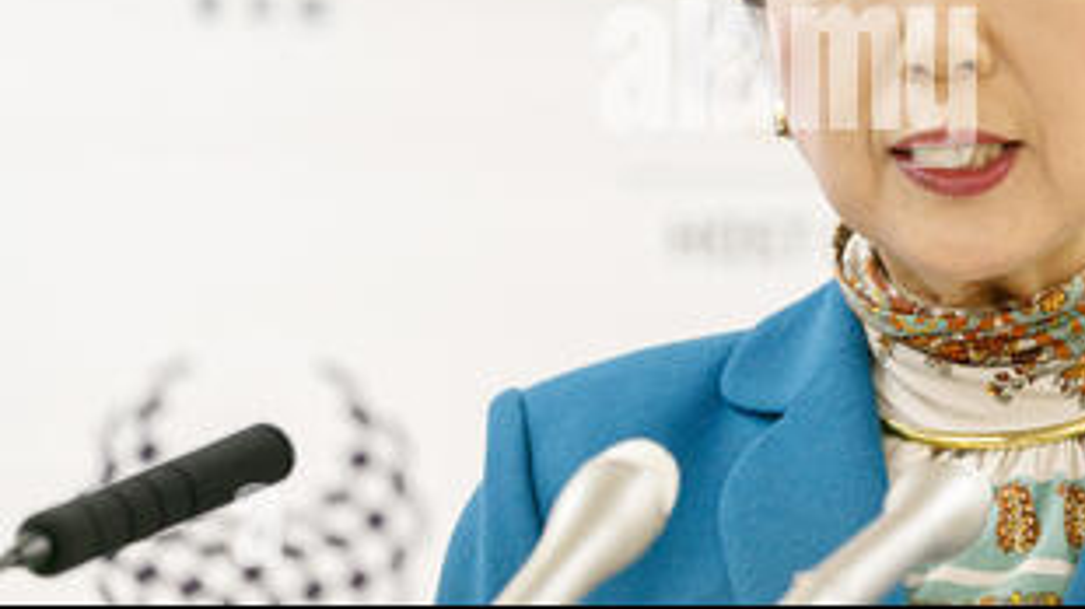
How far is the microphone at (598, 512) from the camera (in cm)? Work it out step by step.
Opposite edges: (644, 438), (540, 606)
Actual size across the view ≈ 5.9 cm
Size in pixels = √((644 − 540)² + (606 − 438)²) = 198 px
Focal length ≈ 6210 px
Distance = focal length × actual size ÷ size in pixels = 6210 × 5.9 ÷ 198 = 185.0 cm
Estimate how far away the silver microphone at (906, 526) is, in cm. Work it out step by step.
Opposite edges: (824, 605), (970, 463)
Actual size across the view ≈ 6.0 cm
Size in pixels = √((970 − 824)² + (605 − 463)²) = 204 px
Distance = focal length × actual size ÷ size in pixels = 6210 × 6.0 ÷ 204 = 182.6 cm
